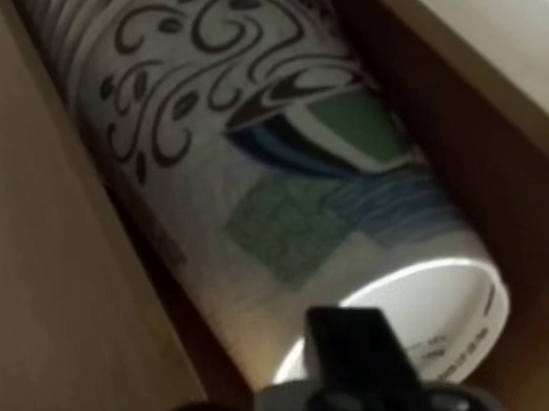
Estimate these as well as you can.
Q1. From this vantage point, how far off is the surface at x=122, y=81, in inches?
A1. It's about 9.5 in away.

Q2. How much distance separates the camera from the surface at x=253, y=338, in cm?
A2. The camera is 20.7 cm from the surface at x=253, y=338.

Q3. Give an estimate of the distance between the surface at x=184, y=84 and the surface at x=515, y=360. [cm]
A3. Roughly 11.4 cm in a straight line.

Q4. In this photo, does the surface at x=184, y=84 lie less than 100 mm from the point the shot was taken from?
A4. No

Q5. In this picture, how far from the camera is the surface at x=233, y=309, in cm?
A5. Looks like 21.0 cm.

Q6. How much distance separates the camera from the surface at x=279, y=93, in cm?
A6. 22.6 cm or so.

